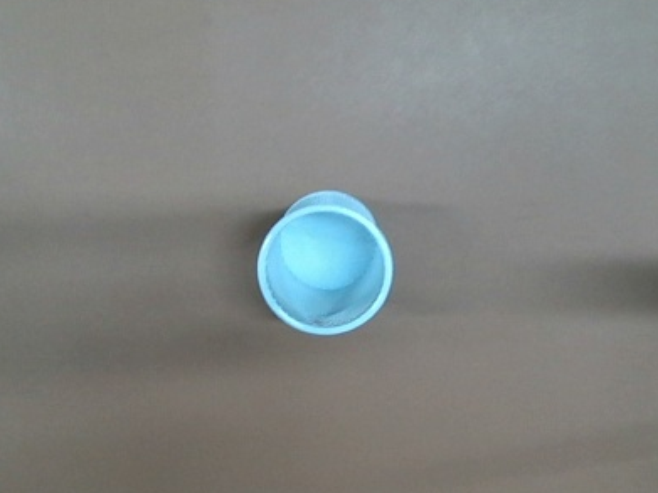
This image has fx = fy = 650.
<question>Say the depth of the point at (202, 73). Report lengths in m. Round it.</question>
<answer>approximately 0.51 m</answer>
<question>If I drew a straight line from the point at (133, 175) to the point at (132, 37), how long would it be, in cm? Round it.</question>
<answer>approximately 10 cm</answer>
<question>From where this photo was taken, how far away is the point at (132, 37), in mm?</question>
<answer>approximately 505 mm</answer>
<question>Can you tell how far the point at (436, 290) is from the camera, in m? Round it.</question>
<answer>approximately 0.54 m</answer>
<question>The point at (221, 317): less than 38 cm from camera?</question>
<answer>no</answer>
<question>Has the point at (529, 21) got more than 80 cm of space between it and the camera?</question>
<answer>no</answer>
